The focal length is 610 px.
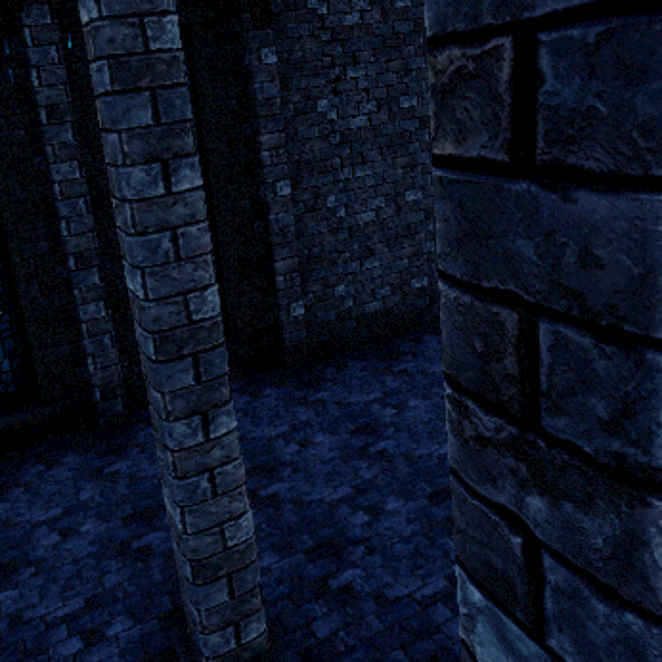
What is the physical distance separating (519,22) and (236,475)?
150 inches

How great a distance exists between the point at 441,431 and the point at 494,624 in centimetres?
713

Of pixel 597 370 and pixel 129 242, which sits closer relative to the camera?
pixel 597 370

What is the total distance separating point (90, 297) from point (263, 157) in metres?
3.17

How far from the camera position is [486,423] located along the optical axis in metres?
1.16

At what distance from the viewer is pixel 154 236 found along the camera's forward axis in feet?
11.3

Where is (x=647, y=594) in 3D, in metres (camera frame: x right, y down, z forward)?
(0.42, 0.35, 1.00)

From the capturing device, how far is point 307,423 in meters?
8.66

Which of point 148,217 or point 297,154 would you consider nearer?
point 148,217

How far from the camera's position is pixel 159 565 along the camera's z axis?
21.1 ft

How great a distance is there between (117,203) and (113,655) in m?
4.08

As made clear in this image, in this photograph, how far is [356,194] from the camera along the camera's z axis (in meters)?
9.79

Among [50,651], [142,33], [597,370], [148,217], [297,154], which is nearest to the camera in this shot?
[597,370]

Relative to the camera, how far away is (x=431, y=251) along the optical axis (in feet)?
36.0

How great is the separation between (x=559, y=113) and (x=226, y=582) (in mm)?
4279

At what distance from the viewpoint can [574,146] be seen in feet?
2.72

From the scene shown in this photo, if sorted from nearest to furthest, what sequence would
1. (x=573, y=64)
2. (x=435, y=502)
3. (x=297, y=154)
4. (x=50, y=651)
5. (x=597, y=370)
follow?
(x=573, y=64)
(x=597, y=370)
(x=50, y=651)
(x=435, y=502)
(x=297, y=154)

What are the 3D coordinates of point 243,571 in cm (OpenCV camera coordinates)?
(-64, 161, 453)

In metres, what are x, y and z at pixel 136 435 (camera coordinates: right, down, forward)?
(-2.74, 1.41, 8.59)

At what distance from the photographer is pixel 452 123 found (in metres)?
1.00

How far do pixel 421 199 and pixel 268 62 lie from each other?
12.0 ft

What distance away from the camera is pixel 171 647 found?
18.4ft
